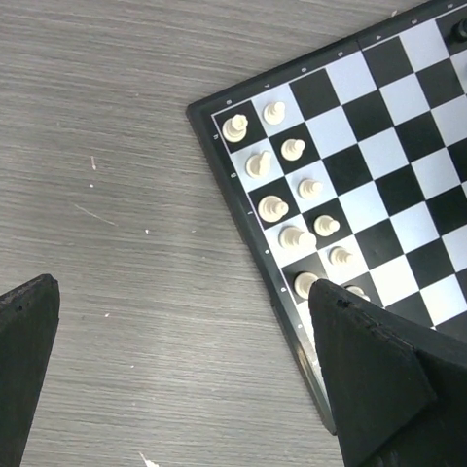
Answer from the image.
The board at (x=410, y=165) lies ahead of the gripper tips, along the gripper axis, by 0.169 m.
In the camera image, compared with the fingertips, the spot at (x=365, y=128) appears higher.
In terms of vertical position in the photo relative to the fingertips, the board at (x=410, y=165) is further up.
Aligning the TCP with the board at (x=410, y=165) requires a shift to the right.
